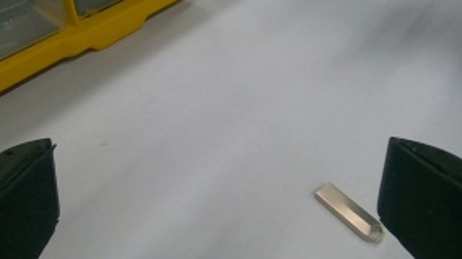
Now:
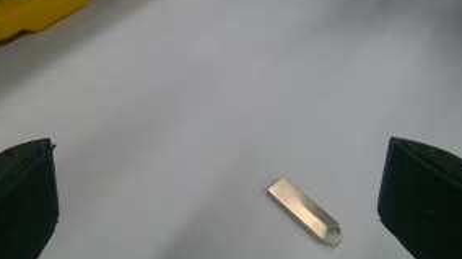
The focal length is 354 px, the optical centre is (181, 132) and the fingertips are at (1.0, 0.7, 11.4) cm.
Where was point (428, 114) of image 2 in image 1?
[458, 133]
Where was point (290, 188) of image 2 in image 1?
[336, 192]
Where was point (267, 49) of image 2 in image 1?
[306, 71]
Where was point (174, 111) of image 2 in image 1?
[226, 122]
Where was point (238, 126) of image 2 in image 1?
[284, 137]
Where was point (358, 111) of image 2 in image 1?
[393, 128]
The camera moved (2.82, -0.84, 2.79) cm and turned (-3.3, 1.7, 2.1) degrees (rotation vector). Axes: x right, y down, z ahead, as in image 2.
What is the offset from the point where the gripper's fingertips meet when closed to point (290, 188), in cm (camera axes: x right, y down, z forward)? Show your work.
In image 1: (336, 192)
Lens distortion: small
With the camera's turn undone = (336, 192) rotated by (3.3, -1.7, -2.1) degrees = (324, 165)
Disparity in x = 324 − 290 = 34 px
Pixels from centre = 324 − 181 = 143 px
Depth = (focal length × move right − pixels from centre × move ahead) ÷ disparity = (354 × 2.82 − 143 × 2.79) ÷ 34 = (998.28 − 398.97) ÷ 34 = 599.31 ÷ 34 = 17.6 cm
Right of the camera = (x − centre x) × depth ÷ focal length = (290 − 181) × 17.6 ÷ 354 = 5.4 cm
Down from the camera = (y − centre y) × depth ÷ focal length = (188 − 132) × 17.6 ÷ 354 = 2.8 cm
Offset = (right, down, depth) − fingertips = (5.4, 2.8, 17.6) − (1.0, 0.7, 11.4) = (4.4, 2.1, 6.2) cm
Would the fingertips close on that exact spot? no
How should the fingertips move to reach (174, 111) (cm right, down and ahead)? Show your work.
In image 1: (226, 122)
Lens distortion: small
With the camera's turn undone = (226, 122) rotated by (3.3, -1.7, -2.1) degrees = (215, 100)
Disparity in x = 215 − 174 = 41 px
Pixels from centre = 215 − 181 = 34 px
Depth = (focal length × move right − pixels from centre × move ahead) ÷ disparity = (354 × 2.82 − 34 × 2.79) ÷ 41 = (998.28 − 94.86) ÷ 41 = 903.42 ÷ 41 = 22.0 cm
Right of the camera = (x − centre x) × depth ÷ focal length = (174 − 181) × 22.0 ÷ 354 = -0.4 cm
Down from the camera = (y − centre y) × depth ÷ focal length = (111 − 132) × 22.0 ÷ 354 = -1.3 cm
Offset = (right, down, depth) − fingertips = (-0.4, -1.3, 22.0) − (1.0, 0.7, 11.4) = (-1.4, -2.0, 10.6) cm
Would the fingertips close on that exact spot? no
